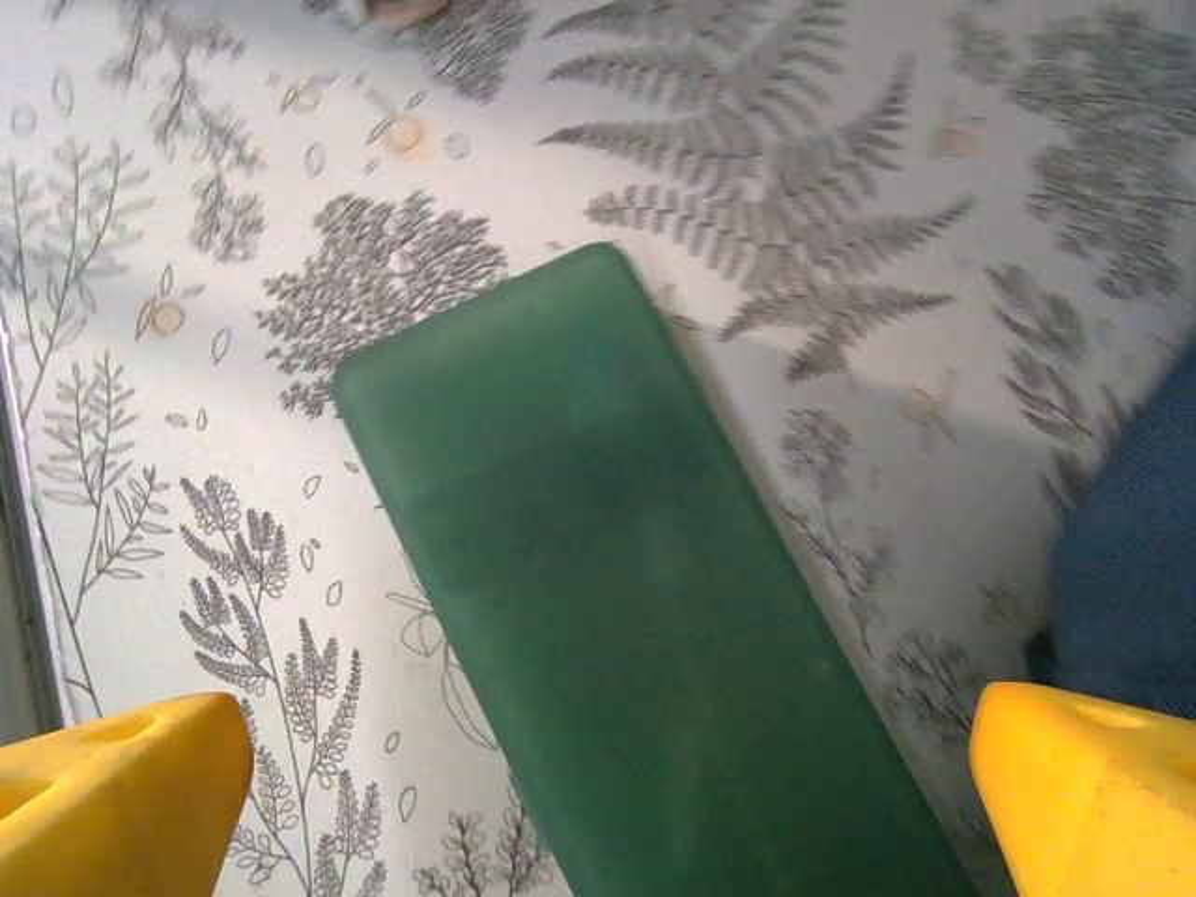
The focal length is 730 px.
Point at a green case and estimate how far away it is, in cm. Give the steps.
Pixel: (598, 561)
Opposite edges: (489, 721), (789, 557)
Apparent span = sqrt((789 - 489)^2 + (721 - 557)^2) = 342 px
Actual span: about 7.0 cm
Depth = focal length * actual span / apparent span = 730 * 7.0 / 342 = 14.9 cm
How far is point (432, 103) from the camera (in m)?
0.182
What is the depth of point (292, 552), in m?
0.162
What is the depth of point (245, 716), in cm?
15.5
